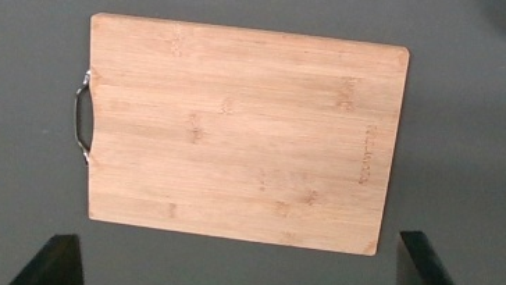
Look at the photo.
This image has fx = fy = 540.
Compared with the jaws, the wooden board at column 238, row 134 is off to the left.
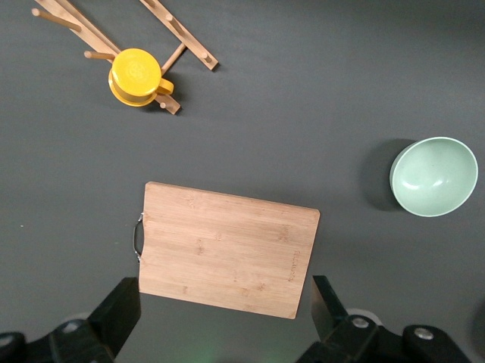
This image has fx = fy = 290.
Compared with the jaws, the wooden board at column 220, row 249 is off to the left.
